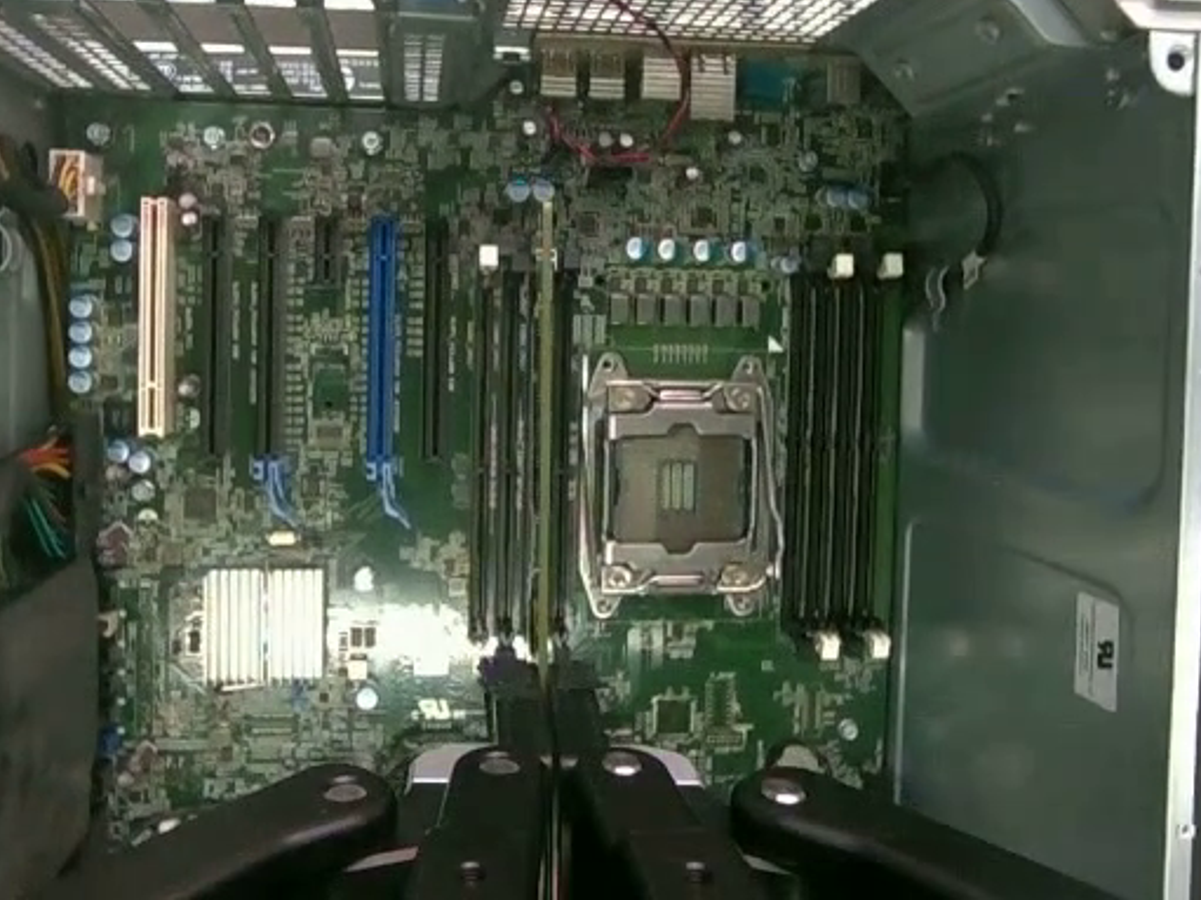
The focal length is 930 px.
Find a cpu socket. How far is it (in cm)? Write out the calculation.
Location: (678, 513)
Edges: (679, 381), (679, 593)
Apparent size = 593 - 381 = 212 px
Real size ≈ 8.2 cm
Distance from the camera = focal length * real size / apparent size = 930 * 8.2 / 212 = 36.0 cm
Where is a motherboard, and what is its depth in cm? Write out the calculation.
Location: (438, 381)
Edges: (105, 469), (890, 406)
Apparent size = sqrt((890 - 105)^2 + (469 - 406)^2) = 788 px
Real size ≈ 30.2 cm
Distance from the camera = focal length * real size / apparent size = 930 * 30.2 / 788 = 35.6 cm
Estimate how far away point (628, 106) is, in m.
0.35
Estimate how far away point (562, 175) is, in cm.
35.6
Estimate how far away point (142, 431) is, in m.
0.33
